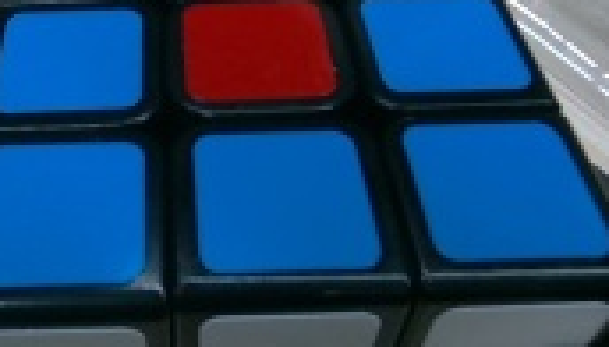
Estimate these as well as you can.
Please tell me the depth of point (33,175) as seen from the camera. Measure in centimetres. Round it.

Around 7 cm.

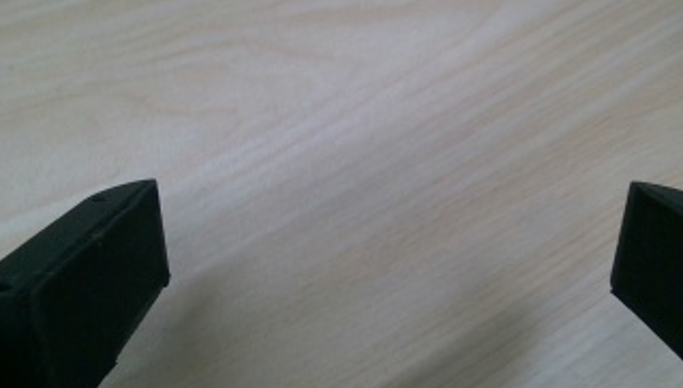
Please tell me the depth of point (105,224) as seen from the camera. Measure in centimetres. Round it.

Around 7 cm.

